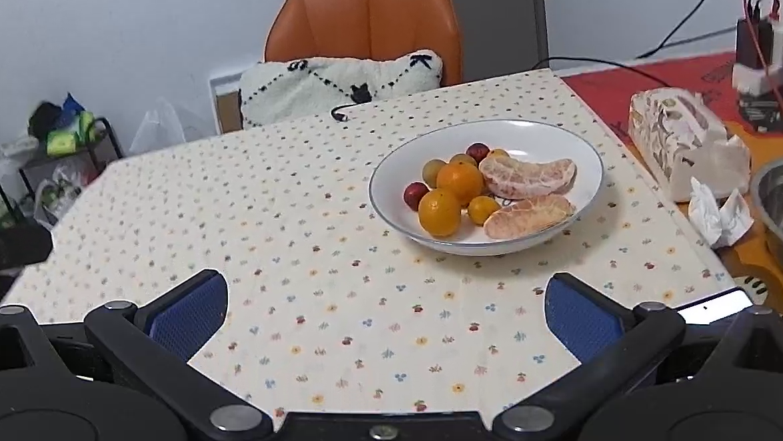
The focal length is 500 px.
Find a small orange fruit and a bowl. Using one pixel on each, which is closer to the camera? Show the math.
Small orange fruit: at (437, 210), depth ≈ 40.2 cm
Bowl: at (530, 141), depth ≈ 49.3 cm
Depths: 40.2 < 49.3
Answer: small orange fruit
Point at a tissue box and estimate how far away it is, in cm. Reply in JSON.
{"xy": [682, 141], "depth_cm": 38.3}
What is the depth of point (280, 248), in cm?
45.5
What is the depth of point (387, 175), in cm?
47.2
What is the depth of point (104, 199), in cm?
62.4
